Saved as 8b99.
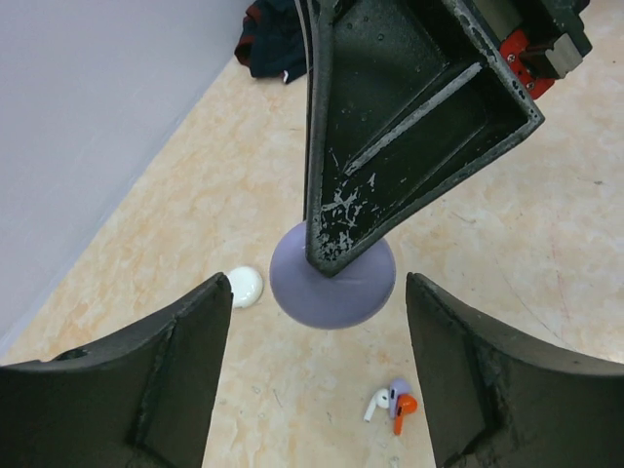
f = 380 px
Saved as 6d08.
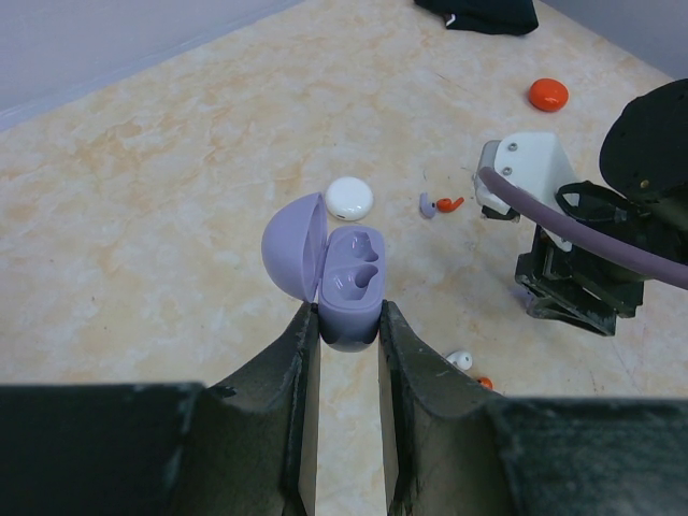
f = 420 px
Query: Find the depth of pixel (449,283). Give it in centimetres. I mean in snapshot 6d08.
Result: 40.9 centimeters
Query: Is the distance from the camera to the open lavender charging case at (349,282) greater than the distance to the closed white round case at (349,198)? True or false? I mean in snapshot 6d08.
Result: false
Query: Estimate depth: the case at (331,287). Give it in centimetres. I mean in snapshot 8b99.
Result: 13.5 centimeters
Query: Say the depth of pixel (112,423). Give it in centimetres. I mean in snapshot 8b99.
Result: 6.6 centimeters
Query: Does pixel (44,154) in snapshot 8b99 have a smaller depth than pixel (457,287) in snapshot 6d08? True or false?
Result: false
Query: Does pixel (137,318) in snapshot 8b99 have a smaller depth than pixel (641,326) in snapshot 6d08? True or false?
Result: false
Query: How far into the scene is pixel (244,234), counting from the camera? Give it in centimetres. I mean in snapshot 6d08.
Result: 41.7 centimeters
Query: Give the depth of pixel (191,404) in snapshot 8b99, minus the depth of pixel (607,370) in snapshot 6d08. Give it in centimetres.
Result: -27.4 centimeters
